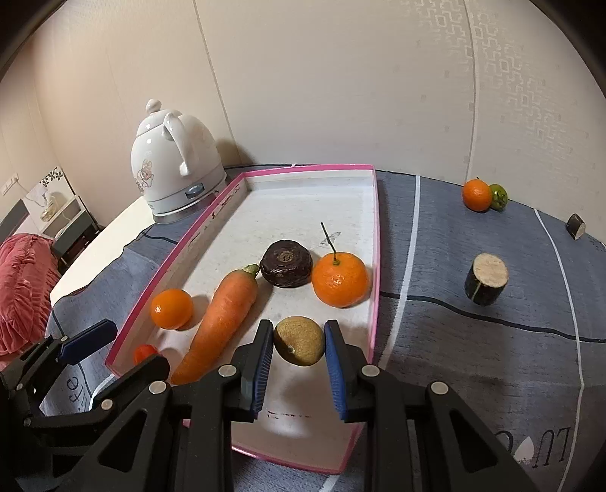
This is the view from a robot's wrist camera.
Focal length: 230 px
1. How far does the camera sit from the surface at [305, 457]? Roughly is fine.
0.10m.
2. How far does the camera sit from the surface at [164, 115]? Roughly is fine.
0.25m.
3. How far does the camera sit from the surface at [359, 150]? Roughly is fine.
0.30m.
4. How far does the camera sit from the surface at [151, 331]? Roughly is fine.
0.18m.
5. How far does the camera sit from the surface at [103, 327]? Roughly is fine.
0.12m.
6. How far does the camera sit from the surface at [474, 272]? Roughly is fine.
0.14m.
